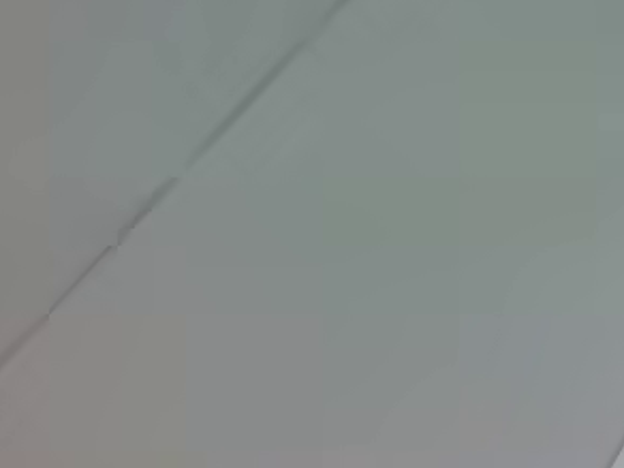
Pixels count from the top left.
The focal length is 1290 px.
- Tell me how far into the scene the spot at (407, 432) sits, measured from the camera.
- That's 83.5 cm.
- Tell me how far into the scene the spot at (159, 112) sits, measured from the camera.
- That's 77.6 cm.
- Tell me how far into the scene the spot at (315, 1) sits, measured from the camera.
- That's 83.7 cm.
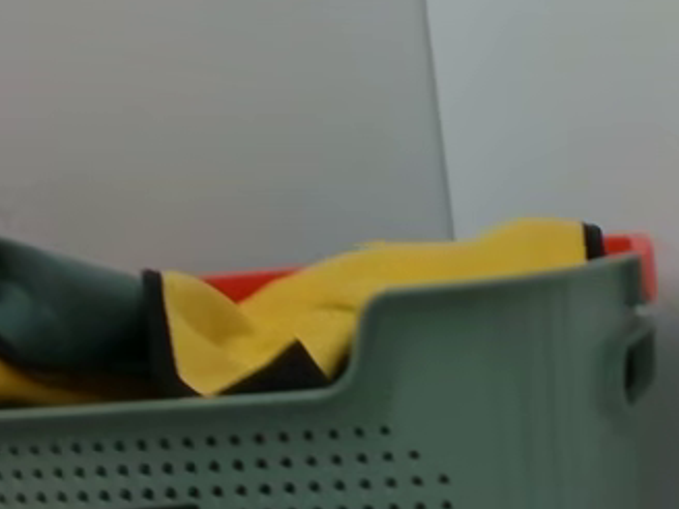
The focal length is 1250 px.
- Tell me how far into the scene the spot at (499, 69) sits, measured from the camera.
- That's 80.7 cm.
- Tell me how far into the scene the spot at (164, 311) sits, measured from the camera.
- That's 57.5 cm.
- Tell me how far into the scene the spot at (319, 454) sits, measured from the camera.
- That's 47.5 cm.
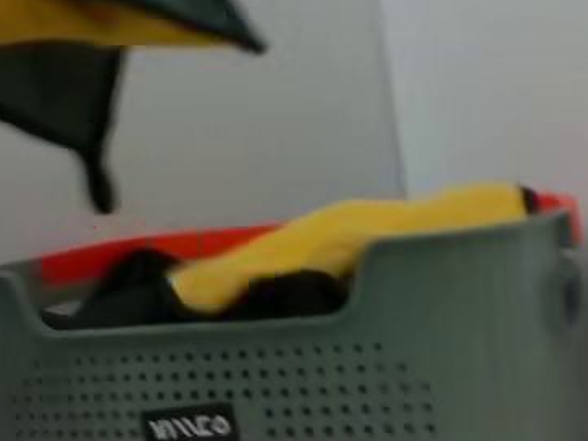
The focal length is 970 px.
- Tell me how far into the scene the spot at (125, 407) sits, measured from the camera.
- That's 52.8 cm.
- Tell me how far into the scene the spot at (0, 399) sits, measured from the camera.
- That's 56.4 cm.
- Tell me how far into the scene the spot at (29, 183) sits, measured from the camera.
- That's 74.5 cm.
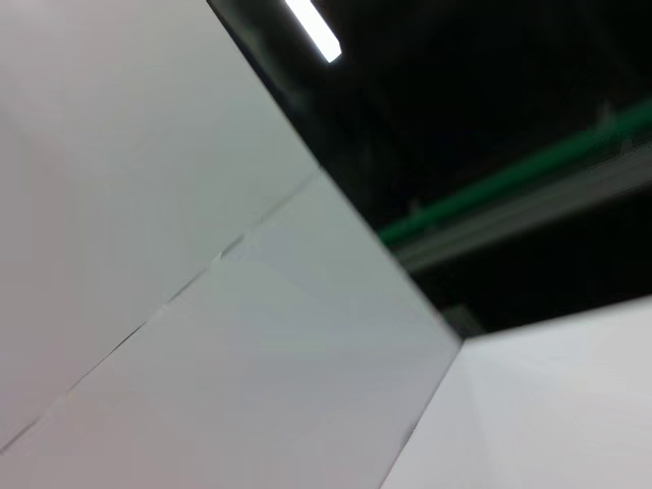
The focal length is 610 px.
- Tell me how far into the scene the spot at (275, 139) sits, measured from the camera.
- That's 91.2 cm.
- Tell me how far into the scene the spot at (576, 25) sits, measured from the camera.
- That's 217.6 cm.
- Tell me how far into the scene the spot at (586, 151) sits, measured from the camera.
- That's 215.5 cm.
